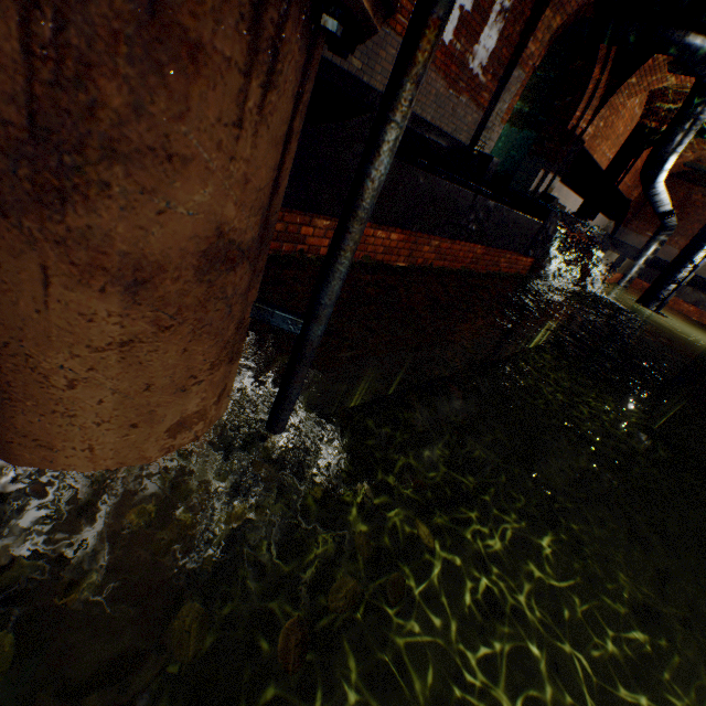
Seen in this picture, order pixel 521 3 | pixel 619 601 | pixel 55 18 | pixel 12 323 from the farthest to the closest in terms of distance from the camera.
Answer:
pixel 619 601
pixel 521 3
pixel 12 323
pixel 55 18

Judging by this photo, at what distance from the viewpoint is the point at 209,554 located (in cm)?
445

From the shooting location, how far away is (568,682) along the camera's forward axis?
5.42 metres

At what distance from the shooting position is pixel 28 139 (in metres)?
0.68

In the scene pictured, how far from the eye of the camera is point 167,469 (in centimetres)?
144

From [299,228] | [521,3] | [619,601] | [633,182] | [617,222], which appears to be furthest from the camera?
[617,222]

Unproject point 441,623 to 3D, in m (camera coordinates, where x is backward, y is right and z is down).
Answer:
(-5.39, 1.36, 4.13)

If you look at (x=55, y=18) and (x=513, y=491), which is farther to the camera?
(x=513, y=491)

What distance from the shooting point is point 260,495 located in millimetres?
5242

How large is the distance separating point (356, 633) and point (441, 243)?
563cm

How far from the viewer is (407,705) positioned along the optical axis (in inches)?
169

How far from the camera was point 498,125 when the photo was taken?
310 inches

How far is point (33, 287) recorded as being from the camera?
0.84 metres

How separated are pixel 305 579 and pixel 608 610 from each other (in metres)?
5.98

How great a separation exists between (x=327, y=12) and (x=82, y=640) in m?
3.01

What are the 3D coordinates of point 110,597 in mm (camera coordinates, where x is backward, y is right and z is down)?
(-1802, -1236, 1247)

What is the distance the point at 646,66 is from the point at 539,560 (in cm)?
1220

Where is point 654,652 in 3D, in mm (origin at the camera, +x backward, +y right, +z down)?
(-6262, 5352, 5313)

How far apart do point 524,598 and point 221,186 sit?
7.98 m

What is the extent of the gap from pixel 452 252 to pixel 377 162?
5.08 metres

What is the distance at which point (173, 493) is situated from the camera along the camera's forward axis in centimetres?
159

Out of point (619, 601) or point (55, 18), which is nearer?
point (55, 18)

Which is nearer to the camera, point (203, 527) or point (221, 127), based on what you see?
point (221, 127)
